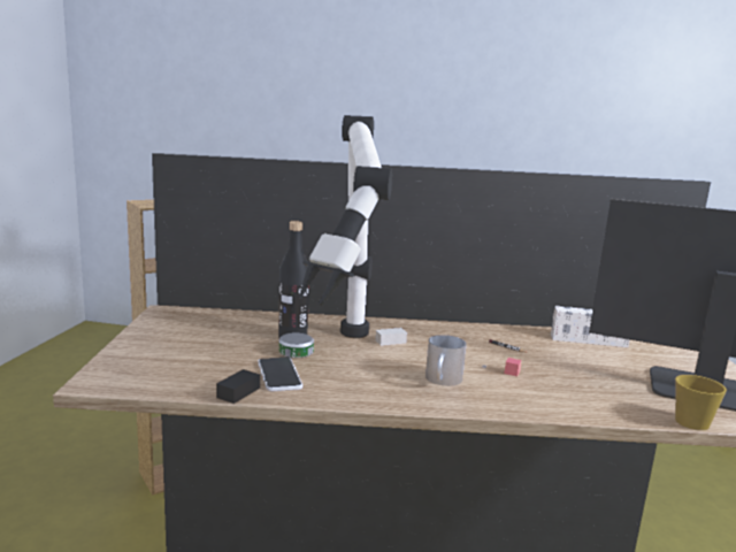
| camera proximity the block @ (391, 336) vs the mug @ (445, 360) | mug |
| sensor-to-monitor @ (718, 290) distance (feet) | 4.4 |
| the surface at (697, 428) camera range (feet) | 4.1 |
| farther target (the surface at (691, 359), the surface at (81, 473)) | surface at (81, 473) |
